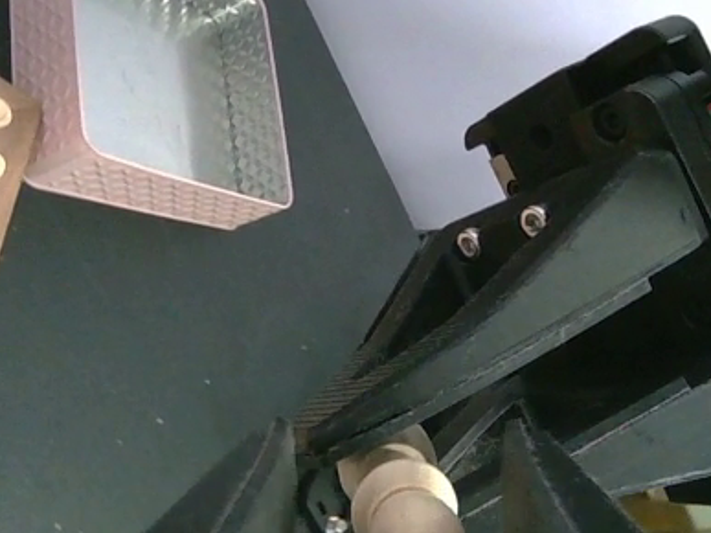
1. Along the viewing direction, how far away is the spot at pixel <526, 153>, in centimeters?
about 16.2 centimeters
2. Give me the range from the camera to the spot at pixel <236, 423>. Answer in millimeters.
about 465 millimeters
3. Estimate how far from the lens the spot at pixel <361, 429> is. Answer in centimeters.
about 11.1 centimeters
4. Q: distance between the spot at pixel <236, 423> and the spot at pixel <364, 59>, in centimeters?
about 43.5 centimeters
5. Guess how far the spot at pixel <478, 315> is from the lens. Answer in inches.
about 4.6 inches
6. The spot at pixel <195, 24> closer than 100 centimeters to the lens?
yep
